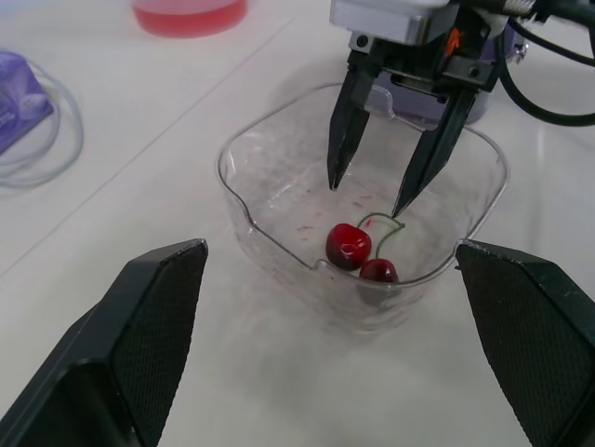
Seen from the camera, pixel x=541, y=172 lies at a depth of 12.5 inches.
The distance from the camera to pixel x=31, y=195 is 11.9 inches.
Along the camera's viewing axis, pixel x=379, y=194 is 11.7 inches out.
